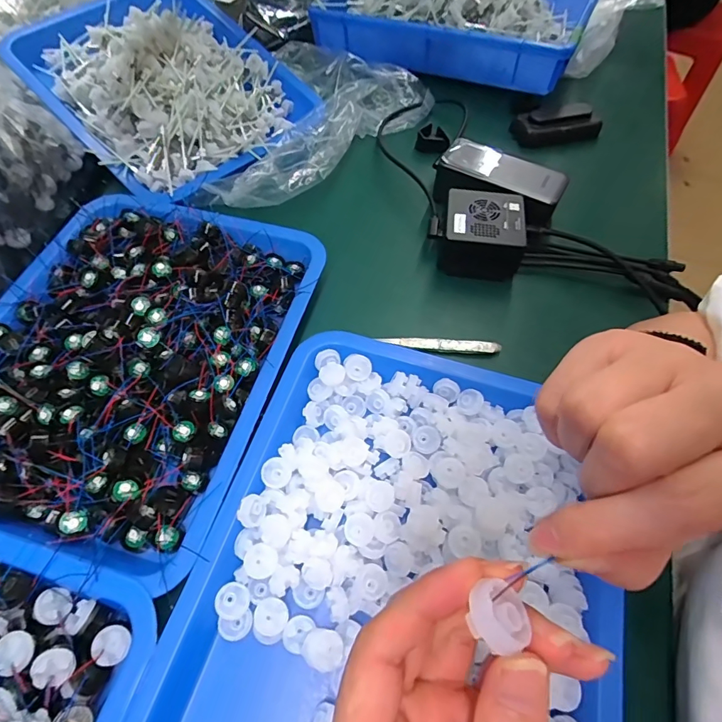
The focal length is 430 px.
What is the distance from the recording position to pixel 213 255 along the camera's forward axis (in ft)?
1.304

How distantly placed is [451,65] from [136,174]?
0.429 metres

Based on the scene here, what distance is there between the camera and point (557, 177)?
0.440 metres

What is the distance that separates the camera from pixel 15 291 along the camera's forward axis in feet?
1.239

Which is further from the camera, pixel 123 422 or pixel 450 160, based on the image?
pixel 450 160

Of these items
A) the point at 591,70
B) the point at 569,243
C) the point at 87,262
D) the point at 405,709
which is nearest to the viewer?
the point at 405,709

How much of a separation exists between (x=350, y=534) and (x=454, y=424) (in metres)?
0.110

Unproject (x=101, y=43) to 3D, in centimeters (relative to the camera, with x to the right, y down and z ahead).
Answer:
(-31.2, -38.2, 52.0)

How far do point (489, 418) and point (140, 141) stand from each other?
1.509 feet

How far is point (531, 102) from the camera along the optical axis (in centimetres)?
57.7

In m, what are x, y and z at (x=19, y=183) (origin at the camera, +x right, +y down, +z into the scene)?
(-0.320, -0.166, 0.405)

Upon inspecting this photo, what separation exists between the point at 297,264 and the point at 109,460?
0.233 m

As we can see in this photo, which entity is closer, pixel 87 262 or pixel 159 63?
pixel 87 262

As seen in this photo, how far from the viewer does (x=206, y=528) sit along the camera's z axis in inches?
11.37

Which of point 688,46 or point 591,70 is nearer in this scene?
point 591,70

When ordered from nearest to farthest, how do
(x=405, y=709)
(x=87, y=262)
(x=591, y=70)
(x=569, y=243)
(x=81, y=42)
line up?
(x=405, y=709)
(x=87, y=262)
(x=569, y=243)
(x=81, y=42)
(x=591, y=70)

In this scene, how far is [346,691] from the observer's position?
0.132 m

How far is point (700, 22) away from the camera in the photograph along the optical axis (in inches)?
63.27

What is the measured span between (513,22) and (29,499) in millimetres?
755

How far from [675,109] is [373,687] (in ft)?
5.486

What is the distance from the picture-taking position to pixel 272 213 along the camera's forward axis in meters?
0.462

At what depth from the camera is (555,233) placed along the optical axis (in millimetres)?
440

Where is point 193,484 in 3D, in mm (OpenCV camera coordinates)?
(-124, 91, 320)
